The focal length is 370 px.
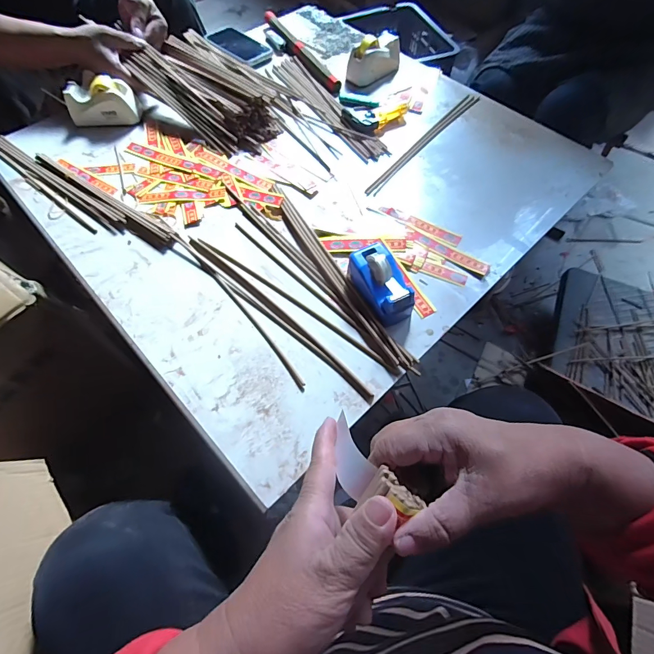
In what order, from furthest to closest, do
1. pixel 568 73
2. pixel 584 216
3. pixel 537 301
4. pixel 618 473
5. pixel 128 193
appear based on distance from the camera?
pixel 584 216
pixel 537 301
pixel 568 73
pixel 128 193
pixel 618 473

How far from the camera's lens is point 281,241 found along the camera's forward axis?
1.826 feet

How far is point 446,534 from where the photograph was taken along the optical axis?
19.4 cm

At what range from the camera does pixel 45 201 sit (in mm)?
593

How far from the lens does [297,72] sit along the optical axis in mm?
772

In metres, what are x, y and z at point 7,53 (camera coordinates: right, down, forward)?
(-0.581, -0.497, 0.674)

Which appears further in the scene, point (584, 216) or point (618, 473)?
point (584, 216)

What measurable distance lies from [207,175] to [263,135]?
0.13 m

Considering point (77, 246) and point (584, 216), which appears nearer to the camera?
point (77, 246)

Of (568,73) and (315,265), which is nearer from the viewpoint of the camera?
(315,265)

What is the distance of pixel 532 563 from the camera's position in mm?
363

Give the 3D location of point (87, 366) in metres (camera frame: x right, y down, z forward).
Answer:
(-0.454, 0.074, 0.706)

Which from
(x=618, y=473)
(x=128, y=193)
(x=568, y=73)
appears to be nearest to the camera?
(x=618, y=473)

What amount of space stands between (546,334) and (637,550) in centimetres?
75.2

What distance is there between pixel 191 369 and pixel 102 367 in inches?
14.90

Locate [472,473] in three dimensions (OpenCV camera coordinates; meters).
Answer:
(0.080, 0.081, 0.204)

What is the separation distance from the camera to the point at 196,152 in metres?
0.64

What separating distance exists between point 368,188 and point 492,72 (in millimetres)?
418

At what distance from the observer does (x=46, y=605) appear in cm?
34.2

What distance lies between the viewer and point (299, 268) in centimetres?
52.8

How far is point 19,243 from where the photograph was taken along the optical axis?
0.99 metres

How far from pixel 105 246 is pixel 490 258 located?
0.57m

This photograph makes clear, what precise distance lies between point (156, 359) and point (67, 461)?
1.357 feet
